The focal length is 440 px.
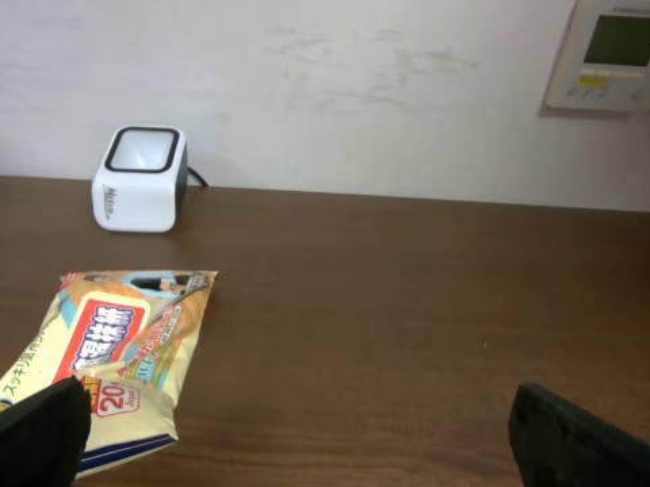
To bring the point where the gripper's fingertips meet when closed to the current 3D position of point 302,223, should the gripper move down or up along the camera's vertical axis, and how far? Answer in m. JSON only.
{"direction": "up", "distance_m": 0.059}

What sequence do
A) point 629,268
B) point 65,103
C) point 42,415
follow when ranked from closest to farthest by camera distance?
point 42,415, point 629,268, point 65,103

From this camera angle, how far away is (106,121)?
565mm

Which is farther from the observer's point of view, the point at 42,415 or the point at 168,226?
the point at 168,226

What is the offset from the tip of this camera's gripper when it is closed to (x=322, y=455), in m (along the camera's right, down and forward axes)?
(0.005, 0.095, 0.175)

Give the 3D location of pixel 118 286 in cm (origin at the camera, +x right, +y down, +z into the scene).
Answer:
(-16.3, 3.4, 33.6)

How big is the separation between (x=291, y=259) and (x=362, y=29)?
11.51 inches

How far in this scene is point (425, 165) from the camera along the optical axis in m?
0.620

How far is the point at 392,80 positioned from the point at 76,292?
0.436 metres

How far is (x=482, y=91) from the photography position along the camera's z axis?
57.3cm

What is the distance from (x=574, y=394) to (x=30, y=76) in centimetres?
67.7

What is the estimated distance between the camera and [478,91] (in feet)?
1.879

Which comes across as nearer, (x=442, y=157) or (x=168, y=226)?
(x=168, y=226)

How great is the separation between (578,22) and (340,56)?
28.1cm

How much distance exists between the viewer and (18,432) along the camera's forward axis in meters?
0.069

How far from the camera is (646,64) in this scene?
0.558 metres

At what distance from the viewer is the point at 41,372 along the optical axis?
0.262 metres

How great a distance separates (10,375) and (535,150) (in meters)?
0.636

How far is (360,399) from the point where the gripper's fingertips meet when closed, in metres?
0.231

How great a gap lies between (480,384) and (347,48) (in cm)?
41.1

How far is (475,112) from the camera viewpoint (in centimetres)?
58.7

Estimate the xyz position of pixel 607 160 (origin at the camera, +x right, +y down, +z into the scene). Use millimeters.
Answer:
(391, -116, 629)

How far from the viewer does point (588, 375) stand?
356 mm

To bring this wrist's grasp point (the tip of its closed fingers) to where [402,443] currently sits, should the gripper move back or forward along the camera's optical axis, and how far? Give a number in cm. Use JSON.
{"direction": "forward", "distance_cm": 18.9}

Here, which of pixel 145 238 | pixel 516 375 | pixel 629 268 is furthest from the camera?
pixel 629 268

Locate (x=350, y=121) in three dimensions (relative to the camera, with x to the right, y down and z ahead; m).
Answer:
(0.032, -0.162, 0.583)

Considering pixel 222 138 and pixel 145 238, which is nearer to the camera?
pixel 145 238
